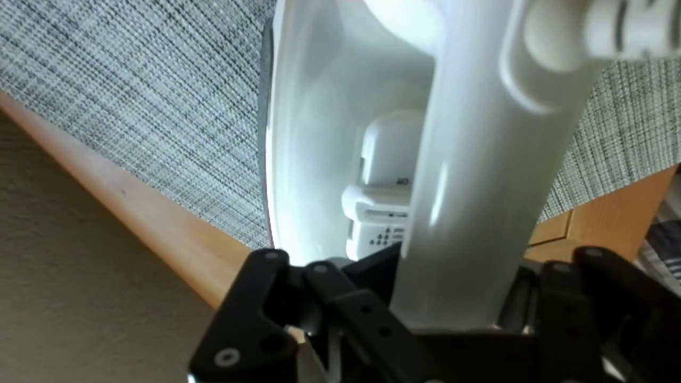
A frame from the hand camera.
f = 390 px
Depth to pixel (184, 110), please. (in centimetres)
22.7
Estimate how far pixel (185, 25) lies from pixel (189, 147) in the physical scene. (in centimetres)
7.7
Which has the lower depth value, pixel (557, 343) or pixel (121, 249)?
pixel (557, 343)
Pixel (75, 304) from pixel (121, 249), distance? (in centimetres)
5.4
